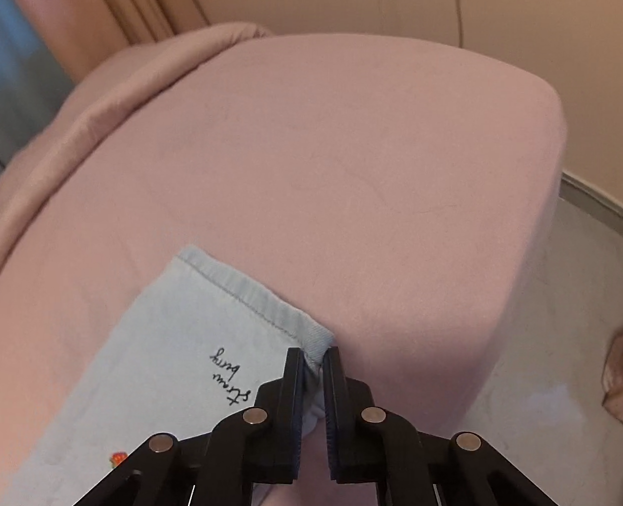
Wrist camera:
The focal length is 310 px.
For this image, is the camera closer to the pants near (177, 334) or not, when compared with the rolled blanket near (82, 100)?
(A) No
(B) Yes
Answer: (B)
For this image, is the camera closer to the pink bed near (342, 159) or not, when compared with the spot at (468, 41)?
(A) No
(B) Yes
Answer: (B)
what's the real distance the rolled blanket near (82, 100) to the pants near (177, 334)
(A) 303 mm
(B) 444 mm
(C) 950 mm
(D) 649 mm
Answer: (C)
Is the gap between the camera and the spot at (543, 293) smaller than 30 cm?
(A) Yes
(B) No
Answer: (B)
